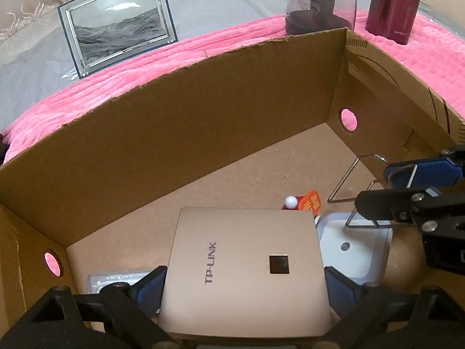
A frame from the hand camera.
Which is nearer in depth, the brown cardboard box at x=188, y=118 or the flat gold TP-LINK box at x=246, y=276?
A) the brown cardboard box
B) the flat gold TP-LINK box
B
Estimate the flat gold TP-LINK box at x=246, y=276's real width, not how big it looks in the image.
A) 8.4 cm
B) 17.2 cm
A
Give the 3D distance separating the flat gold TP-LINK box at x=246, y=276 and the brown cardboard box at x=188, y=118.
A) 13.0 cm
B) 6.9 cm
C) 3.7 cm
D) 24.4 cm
A
